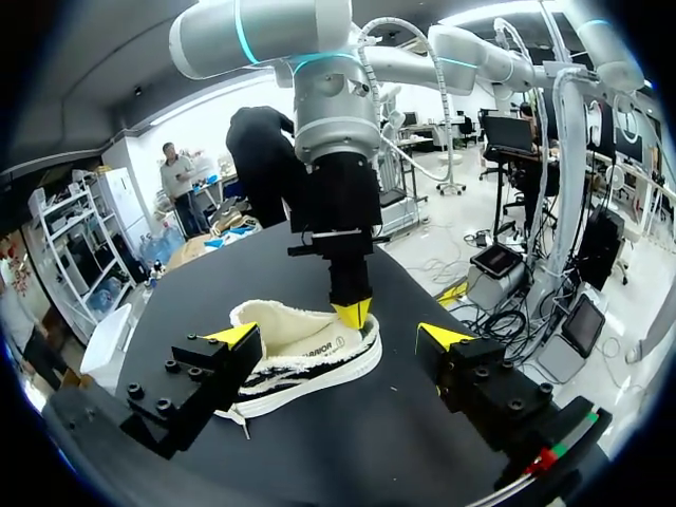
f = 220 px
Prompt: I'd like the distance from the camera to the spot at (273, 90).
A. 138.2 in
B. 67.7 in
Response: A

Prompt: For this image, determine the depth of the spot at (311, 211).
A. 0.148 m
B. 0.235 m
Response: B

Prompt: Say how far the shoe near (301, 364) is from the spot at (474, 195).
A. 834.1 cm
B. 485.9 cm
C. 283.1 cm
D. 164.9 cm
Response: C

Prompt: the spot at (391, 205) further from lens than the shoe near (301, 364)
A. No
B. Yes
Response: B

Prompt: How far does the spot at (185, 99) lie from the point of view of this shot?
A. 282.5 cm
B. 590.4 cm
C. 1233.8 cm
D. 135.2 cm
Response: A

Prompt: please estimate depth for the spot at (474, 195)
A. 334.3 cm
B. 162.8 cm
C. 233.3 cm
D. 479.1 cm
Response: C

